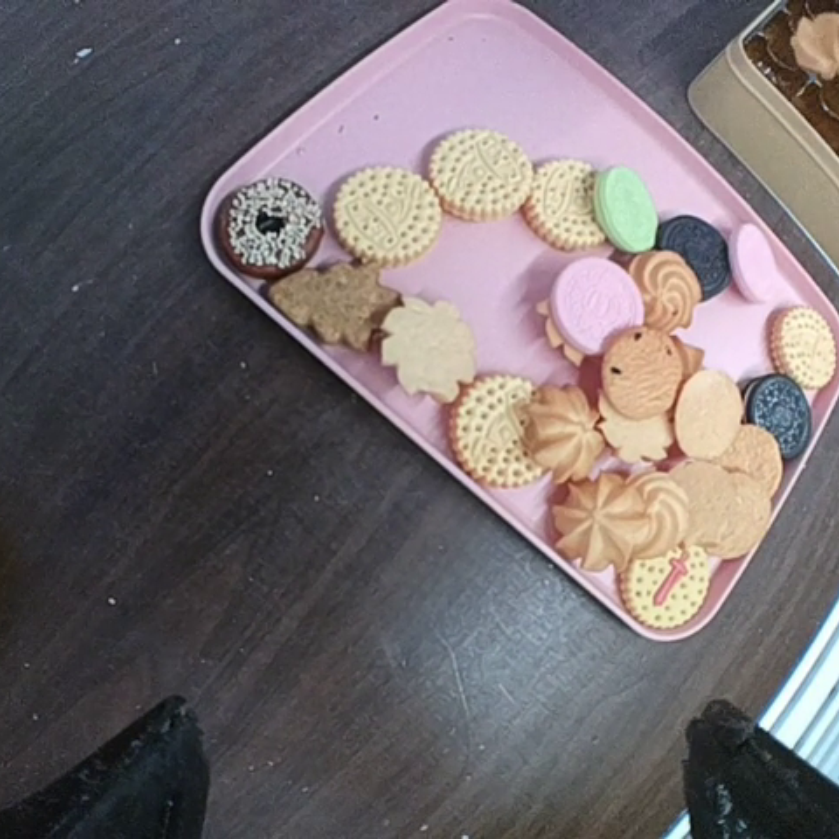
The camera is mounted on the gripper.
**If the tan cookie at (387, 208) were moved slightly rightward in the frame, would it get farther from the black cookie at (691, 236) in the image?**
no

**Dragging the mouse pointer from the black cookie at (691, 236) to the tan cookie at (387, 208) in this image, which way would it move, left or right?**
left

